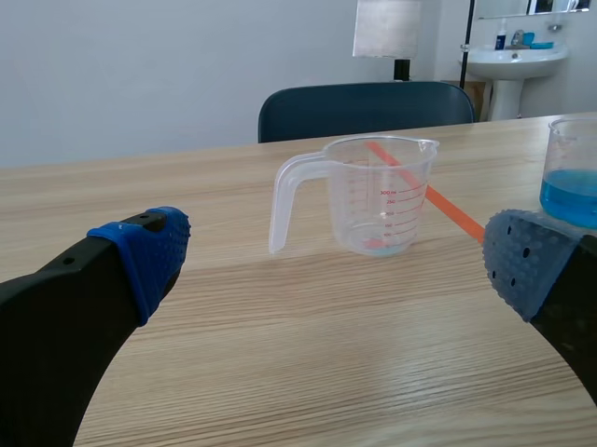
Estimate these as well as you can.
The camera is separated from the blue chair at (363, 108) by 76.3 centimetres.
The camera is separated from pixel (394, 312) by 26.0 centimetres.
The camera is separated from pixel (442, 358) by 22.2 centimetres.
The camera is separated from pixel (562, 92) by 215.0 centimetres.
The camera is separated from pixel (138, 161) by 62.0 centimetres.
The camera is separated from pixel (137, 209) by 44.5 centimetres.
